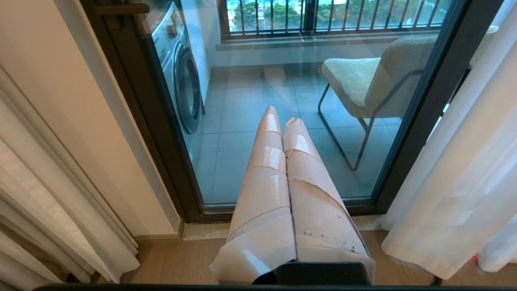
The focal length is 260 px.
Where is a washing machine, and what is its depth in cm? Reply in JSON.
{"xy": [169, 34], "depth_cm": 72.8}
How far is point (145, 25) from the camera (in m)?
0.681
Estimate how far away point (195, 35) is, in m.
0.733
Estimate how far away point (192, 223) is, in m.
1.384
